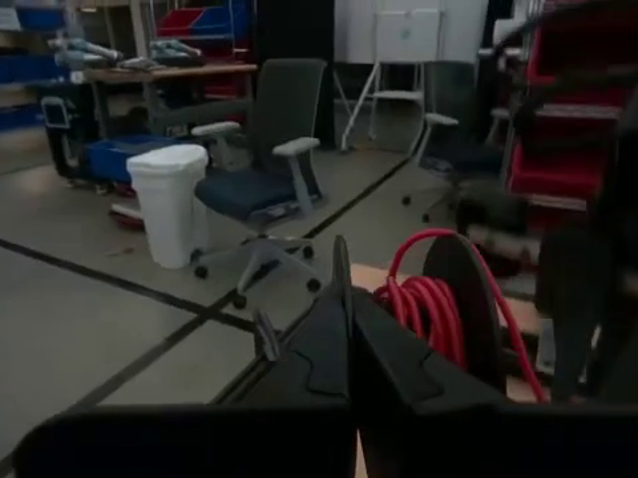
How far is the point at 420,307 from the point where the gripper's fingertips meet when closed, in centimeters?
3.6

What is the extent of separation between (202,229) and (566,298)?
2407 millimetres

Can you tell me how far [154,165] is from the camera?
2.136 metres

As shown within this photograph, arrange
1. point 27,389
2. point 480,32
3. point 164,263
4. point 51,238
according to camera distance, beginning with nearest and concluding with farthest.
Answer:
point 27,389 → point 164,263 → point 51,238 → point 480,32

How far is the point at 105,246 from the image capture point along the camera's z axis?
2.659 m

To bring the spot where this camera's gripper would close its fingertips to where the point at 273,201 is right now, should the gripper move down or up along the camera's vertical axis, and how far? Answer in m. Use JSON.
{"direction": "up", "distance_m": 0.188}

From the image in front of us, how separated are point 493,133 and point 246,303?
6.976ft

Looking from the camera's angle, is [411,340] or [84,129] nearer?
[411,340]

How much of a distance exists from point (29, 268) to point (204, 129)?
1.304 m

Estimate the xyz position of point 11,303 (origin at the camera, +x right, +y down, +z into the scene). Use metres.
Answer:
(-1.533, 0.322, 2.095)

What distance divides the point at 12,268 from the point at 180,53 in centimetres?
240.7

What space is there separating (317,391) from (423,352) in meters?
0.023

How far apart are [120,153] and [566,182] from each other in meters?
2.463

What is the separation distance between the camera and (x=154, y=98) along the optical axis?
310.6 cm

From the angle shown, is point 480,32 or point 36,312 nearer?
point 36,312

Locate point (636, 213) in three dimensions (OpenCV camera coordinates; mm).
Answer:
(144, -12, 196)

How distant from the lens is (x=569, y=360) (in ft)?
0.580

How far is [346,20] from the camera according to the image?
14.902ft

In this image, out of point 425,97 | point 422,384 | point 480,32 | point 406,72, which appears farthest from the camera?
point 406,72

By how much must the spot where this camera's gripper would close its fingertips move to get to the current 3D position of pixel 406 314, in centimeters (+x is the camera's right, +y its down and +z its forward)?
(1.8, 0.3, 2.1)

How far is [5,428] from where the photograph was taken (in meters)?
1.405

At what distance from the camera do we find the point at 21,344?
5.919 feet

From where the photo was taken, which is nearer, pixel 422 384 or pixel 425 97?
pixel 422 384

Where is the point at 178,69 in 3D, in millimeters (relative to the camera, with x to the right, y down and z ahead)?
(-1056, -1275, 3216)

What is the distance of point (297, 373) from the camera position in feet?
0.216

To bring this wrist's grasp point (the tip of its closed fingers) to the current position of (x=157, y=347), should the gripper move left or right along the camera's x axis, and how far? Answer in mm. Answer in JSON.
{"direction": "left", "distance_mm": 683}

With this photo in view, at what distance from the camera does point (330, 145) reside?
4938 millimetres
